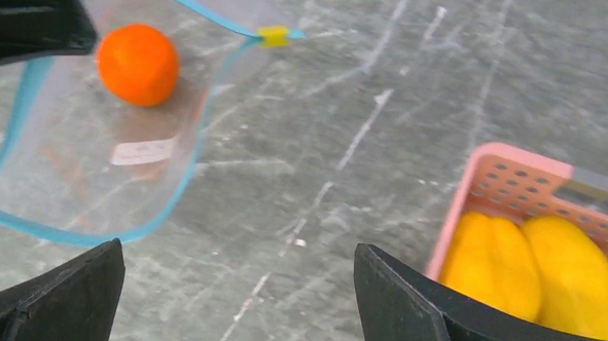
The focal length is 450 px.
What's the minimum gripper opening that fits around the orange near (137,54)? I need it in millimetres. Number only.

73

